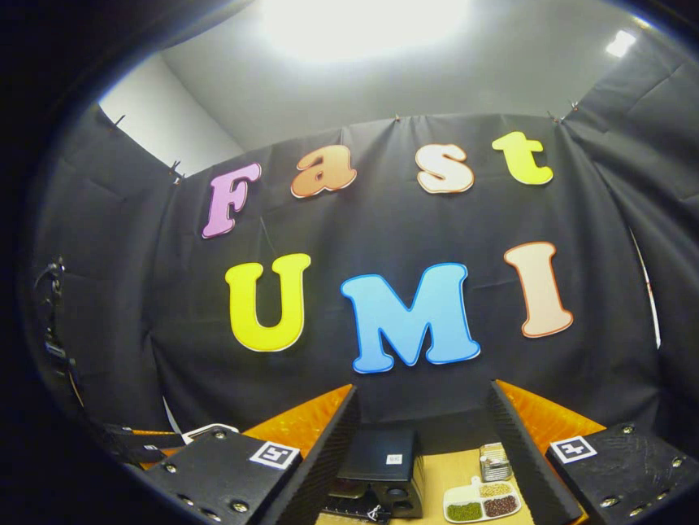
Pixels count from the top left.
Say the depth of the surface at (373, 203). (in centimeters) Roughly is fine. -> 80 centimeters
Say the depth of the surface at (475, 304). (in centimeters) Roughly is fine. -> 64 centimeters
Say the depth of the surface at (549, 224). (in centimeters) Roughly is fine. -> 64 centimeters
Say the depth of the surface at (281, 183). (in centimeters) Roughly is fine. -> 93 centimeters
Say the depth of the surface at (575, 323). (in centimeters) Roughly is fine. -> 53 centimeters
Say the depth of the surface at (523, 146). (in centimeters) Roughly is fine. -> 74 centimeters
